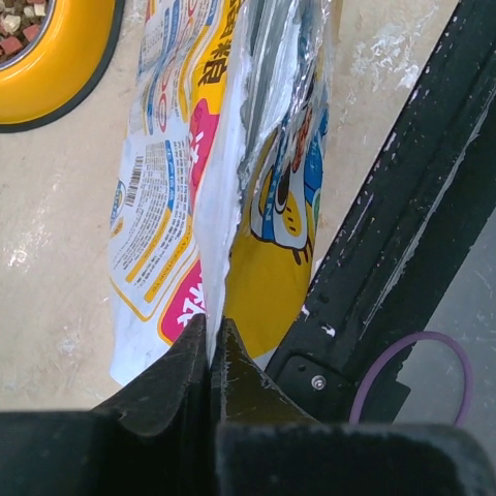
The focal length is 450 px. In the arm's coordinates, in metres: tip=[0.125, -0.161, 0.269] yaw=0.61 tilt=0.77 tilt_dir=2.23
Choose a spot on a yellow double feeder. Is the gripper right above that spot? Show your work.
Yellow double feeder: at (10, 97)
Where the gripper would land: (240, 257)
Gap right in the image ≈ -0.190 m
Gap up in the image ≈ 0.134 m
Image right, in the arm's axes = (cos(yaw), sin(yaw)) = (cos(0.61), sin(0.61)) = (0.820, 0.573)
Image up, in the arm's axes = (-sin(yaw), cos(yaw)) = (-0.573, 0.820)
Move = gap right × image right + gap up × image up = -0.190 × (0.820, 0.573) + 0.134 × (-0.573, 0.820) = (-0.233, 0.001) m
Goal = tip + move = (0.125, -0.161) + (-0.233, 0.001) = (-0.108, -0.160) m
Length of the move = √((-0.233)² + 0.001²) = 0.233 m
Lined up (within 0.02 m)? 0.233 ≥ 0.02, so no
